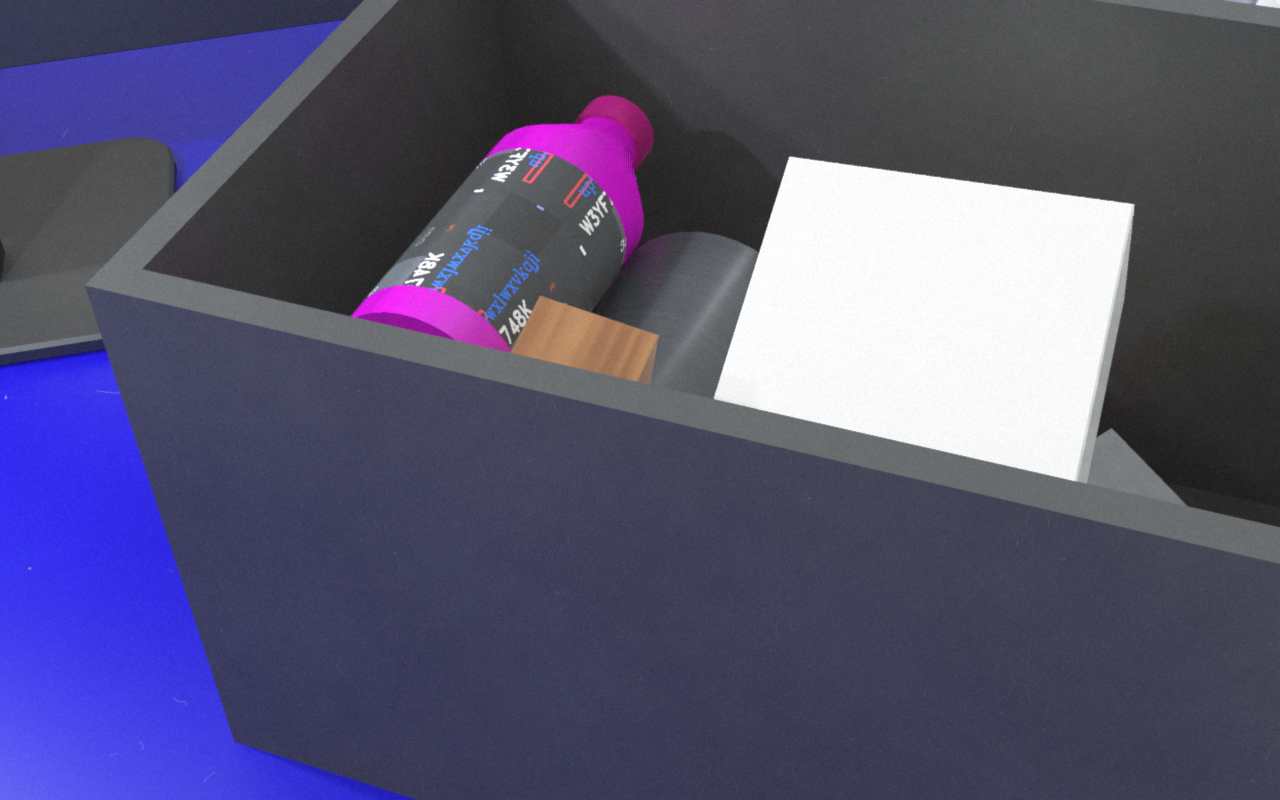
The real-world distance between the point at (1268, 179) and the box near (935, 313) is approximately 157 mm.
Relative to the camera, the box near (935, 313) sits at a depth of 609 mm.
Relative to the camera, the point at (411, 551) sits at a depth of 600 mm.
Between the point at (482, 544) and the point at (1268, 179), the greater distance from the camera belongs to the point at (1268, 179).
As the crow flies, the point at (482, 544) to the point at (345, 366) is 72 mm.
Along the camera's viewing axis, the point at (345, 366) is 554 mm out.
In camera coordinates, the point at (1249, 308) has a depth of 719 mm.
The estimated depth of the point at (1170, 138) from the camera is 686 mm.
